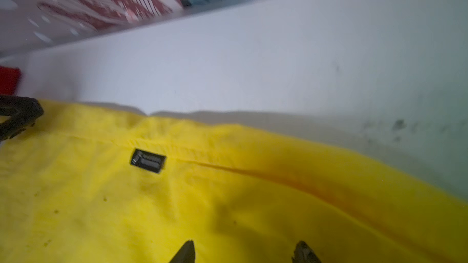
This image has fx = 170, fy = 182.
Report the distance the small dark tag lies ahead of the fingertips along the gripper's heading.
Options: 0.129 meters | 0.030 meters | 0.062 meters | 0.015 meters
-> 0.062 meters
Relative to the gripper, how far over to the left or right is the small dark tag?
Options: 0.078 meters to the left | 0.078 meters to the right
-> 0.078 meters to the left
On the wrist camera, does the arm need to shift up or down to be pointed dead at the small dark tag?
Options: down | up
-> up
